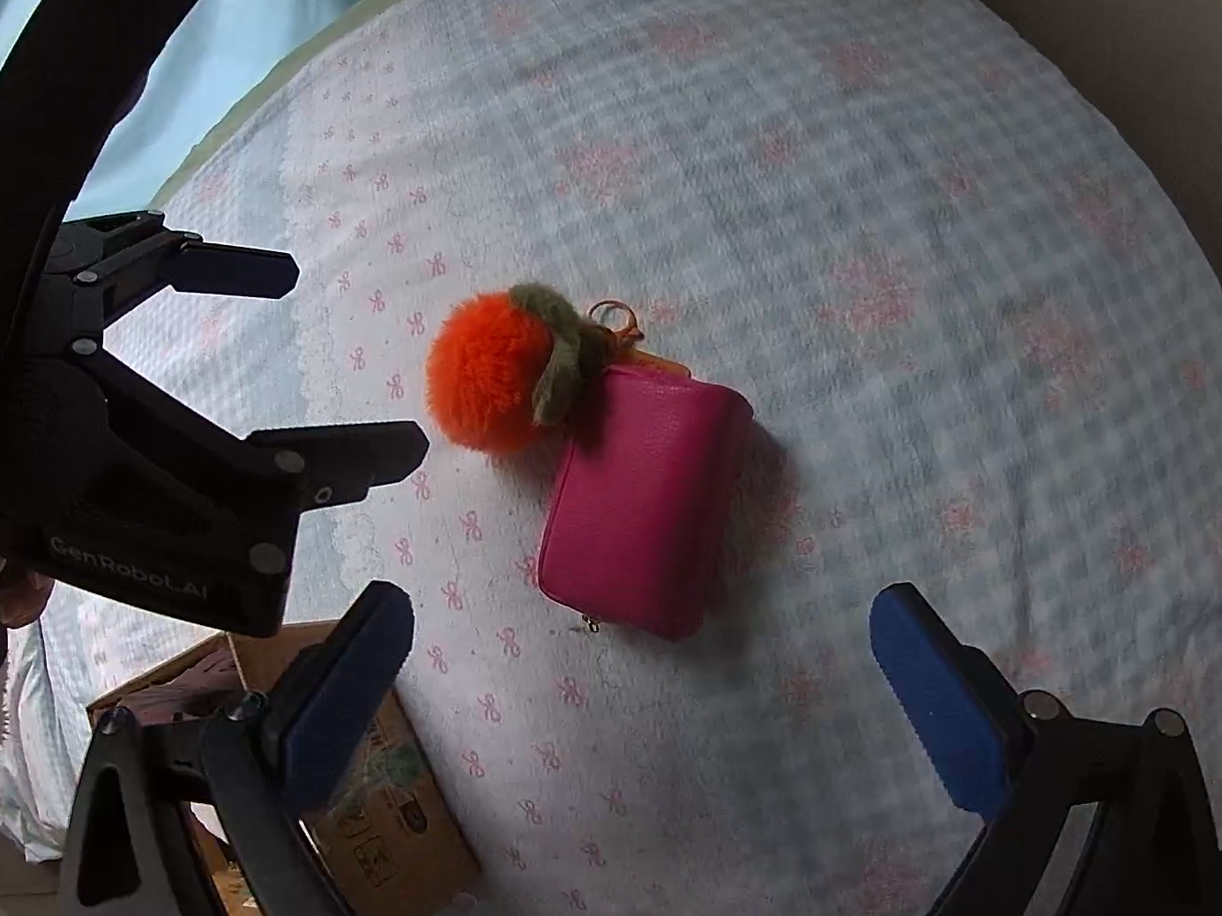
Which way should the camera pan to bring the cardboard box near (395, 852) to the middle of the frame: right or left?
left

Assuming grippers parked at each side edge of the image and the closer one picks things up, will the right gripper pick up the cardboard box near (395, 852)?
no

